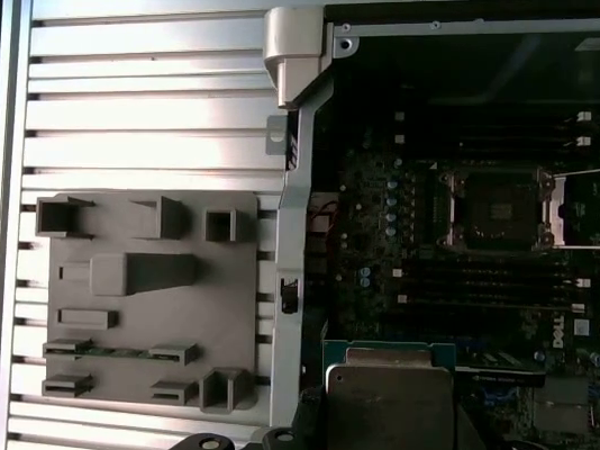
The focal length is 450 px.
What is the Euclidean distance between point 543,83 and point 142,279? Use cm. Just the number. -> 33.2
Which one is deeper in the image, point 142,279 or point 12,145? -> point 12,145
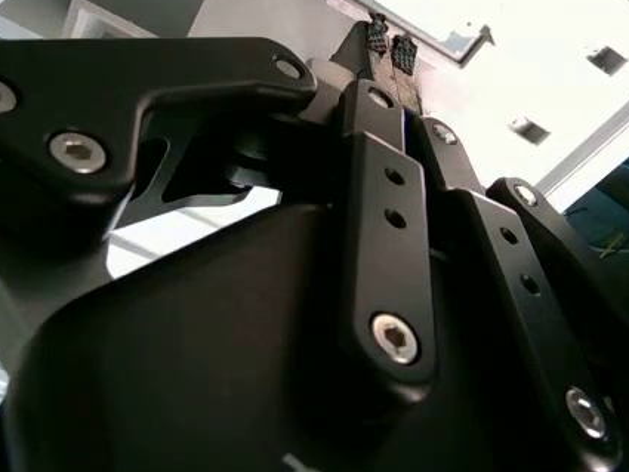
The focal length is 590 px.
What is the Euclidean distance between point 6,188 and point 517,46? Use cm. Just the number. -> 19.0
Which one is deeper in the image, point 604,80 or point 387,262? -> point 604,80
